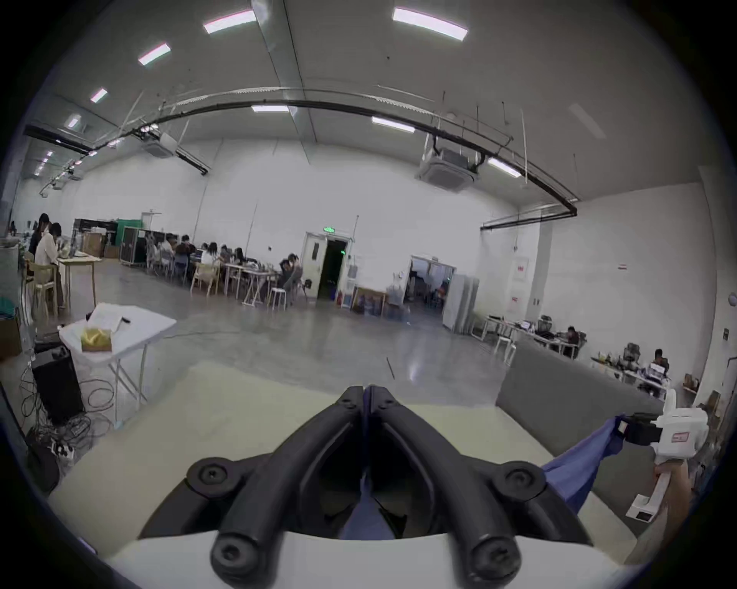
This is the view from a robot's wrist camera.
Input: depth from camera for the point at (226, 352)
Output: 2123 millimetres, roughly.
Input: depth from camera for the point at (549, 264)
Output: 6283 millimetres, roughly.
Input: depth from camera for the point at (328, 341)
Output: 3491 millimetres, roughly.
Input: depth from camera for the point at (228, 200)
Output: 6242 millimetres, roughly.
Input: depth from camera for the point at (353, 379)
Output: 2388 millimetres, roughly.
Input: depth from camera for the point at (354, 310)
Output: 6606 millimetres, roughly.
